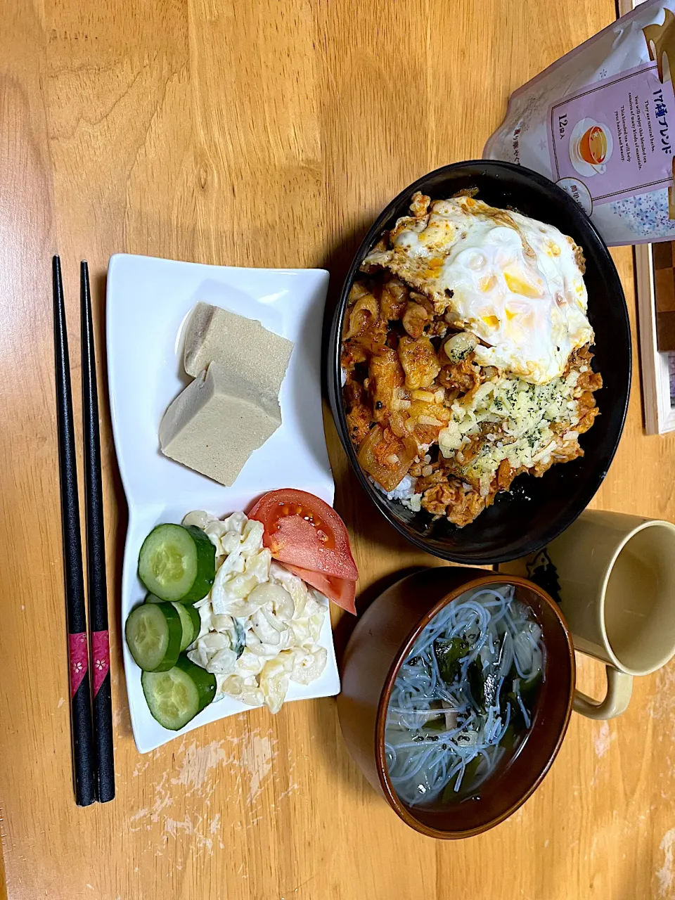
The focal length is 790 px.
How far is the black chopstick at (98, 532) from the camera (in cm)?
32.5
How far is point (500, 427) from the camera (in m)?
0.353
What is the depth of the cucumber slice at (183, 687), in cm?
32.2
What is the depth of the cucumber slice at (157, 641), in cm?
31.2
